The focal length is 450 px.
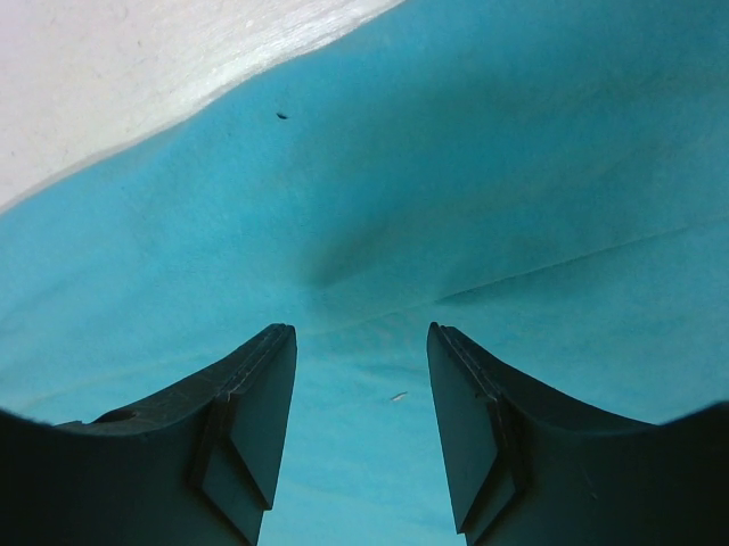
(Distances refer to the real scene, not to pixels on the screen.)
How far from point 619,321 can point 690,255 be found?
1.24 inches

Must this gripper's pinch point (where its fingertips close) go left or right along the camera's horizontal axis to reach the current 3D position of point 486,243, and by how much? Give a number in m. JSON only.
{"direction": "right", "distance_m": 0.045}

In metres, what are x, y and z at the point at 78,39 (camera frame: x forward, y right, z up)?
(0.140, -0.090, 0.073)

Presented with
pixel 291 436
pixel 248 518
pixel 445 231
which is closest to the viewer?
pixel 248 518

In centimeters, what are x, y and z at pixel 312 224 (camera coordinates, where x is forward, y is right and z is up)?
(15.7, -1.7, 1.6)

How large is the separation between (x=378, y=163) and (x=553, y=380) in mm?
108

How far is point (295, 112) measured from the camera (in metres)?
0.140

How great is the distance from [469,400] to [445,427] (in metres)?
0.032

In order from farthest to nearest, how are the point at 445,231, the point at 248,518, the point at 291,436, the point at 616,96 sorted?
1. the point at 291,436
2. the point at 445,231
3. the point at 616,96
4. the point at 248,518

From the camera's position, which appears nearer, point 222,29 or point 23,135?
point 222,29

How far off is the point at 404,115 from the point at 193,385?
0.097 meters

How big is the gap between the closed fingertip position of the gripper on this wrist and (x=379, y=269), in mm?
26

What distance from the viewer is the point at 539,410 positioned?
74 millimetres

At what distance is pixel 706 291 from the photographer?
14.6 centimetres

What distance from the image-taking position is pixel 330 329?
0.592 ft

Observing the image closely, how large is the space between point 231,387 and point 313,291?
0.085 m

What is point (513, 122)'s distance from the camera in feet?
0.431

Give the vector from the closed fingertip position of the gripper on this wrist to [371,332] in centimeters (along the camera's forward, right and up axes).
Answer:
(2.9, 0.7, -0.6)

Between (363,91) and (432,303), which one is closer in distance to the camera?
(363,91)

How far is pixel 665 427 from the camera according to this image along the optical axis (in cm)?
3.8

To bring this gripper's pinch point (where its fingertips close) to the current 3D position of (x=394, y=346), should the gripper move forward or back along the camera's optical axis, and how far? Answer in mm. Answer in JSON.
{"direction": "forward", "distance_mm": 30}

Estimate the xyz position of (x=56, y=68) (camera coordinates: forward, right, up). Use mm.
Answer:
(146, -101, 67)

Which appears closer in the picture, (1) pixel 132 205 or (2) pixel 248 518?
(2) pixel 248 518

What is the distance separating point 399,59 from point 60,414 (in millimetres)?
251

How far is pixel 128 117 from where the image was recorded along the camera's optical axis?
0.490ft

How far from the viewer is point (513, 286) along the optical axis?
0.158m

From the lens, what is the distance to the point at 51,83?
0.488ft
